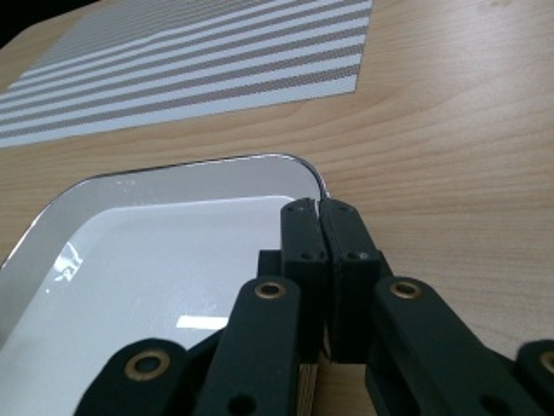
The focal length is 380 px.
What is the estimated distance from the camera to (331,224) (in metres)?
0.091

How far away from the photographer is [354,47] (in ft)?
0.773

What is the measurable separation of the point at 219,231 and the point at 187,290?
0.097ft

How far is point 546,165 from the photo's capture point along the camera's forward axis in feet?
0.454

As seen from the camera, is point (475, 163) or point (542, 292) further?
point (475, 163)

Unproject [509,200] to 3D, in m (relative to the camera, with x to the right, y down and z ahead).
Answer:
(0.085, -0.003, 0.135)

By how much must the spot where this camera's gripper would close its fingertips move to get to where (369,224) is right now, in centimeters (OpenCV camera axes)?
(2.6, 0.0, 4.0)

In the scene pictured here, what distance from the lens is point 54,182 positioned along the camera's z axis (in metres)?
0.272

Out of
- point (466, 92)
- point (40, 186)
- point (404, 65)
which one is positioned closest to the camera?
point (466, 92)

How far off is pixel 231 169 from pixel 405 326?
0.407ft

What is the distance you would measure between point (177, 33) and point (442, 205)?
1.066 feet

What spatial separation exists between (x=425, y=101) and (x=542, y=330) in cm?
11.6

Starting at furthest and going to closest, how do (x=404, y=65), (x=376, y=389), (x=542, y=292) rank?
(x=404, y=65) > (x=542, y=292) > (x=376, y=389)

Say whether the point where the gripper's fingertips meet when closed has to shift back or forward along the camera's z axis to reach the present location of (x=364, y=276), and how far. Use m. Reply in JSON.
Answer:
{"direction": "back", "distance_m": 0.037}

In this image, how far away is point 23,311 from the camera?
18.2 centimetres

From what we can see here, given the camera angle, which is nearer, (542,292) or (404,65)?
(542,292)

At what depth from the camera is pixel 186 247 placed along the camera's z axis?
177 millimetres

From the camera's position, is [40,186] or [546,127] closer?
[546,127]

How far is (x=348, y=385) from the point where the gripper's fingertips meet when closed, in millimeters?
50

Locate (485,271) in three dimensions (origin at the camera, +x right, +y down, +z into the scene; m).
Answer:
(0.070, 0.021, 0.124)

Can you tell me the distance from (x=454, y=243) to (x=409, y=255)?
0.053ft

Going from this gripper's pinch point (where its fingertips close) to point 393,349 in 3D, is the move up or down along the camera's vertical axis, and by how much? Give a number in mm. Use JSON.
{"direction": "down", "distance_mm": 17}

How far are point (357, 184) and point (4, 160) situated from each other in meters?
0.324

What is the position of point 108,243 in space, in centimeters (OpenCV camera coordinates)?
(-8.6, 1.8, 19.4)

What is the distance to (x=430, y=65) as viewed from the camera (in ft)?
0.650

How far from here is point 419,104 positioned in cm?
18.3

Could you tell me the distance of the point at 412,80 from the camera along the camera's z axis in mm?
195
